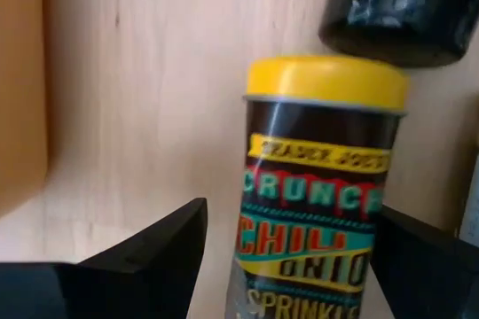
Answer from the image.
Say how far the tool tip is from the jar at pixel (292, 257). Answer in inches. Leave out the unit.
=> 1.3
